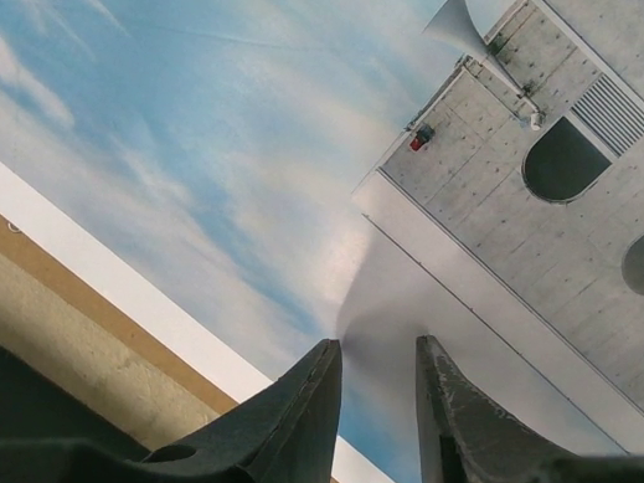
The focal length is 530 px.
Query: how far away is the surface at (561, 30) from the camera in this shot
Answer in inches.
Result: 4.4
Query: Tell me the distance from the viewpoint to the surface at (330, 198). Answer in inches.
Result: 5.6
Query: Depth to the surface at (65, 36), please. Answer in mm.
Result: 153
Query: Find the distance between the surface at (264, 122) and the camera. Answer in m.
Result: 0.142
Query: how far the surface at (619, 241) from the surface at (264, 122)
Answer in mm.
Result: 95
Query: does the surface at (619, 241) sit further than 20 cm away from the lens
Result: No
